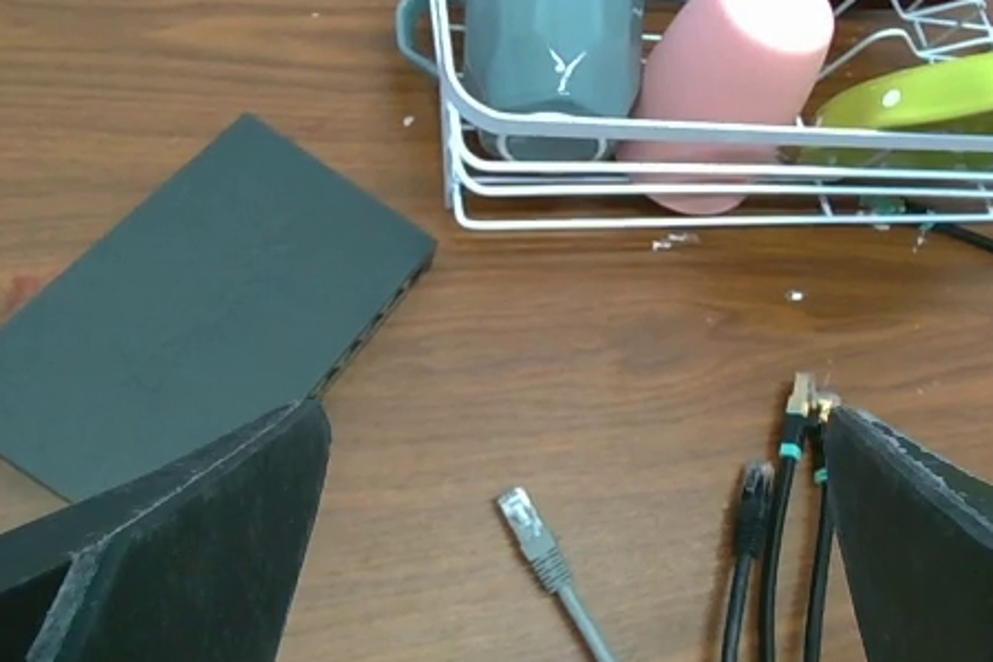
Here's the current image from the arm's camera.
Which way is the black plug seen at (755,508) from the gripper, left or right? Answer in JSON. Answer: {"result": "right"}
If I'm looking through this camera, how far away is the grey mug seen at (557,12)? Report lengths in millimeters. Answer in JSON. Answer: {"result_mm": 351}
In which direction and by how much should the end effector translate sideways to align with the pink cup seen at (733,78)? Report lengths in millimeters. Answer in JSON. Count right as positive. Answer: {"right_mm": 55}
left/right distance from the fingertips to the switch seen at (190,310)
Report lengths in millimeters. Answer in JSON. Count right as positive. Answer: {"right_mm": -153}
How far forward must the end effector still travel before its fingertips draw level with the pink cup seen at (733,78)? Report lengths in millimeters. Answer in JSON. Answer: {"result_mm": 214}
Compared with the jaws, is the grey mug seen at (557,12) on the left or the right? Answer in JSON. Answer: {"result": "left"}
